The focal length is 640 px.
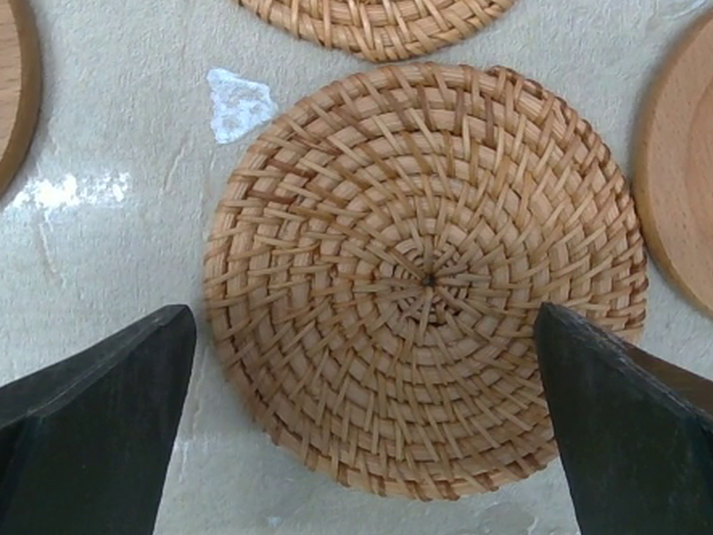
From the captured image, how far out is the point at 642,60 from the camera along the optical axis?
0.149 meters

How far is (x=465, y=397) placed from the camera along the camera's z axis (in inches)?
6.17

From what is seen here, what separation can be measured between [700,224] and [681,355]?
3.4cm

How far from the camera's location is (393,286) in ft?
0.500

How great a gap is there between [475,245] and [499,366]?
0.030 meters

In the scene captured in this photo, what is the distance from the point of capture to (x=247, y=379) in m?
0.153

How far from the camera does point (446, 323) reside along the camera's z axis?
0.154 metres

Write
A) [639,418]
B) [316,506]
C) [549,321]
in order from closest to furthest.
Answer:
[639,418] < [549,321] < [316,506]

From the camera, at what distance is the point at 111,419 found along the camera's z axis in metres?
0.105

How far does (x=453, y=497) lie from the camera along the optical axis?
0.160 metres

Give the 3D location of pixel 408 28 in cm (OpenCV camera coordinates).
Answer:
(1.2, -5.5, 14.3)

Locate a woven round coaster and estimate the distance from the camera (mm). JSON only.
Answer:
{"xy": [425, 274], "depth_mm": 152}

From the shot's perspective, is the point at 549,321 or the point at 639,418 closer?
the point at 639,418

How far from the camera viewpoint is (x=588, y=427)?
4.60 inches

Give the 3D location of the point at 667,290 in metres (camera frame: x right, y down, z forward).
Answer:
(0.079, 0.006, 0.158)

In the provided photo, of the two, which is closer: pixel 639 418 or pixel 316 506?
pixel 639 418

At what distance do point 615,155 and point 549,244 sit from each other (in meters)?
0.027

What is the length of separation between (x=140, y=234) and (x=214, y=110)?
0.115 ft
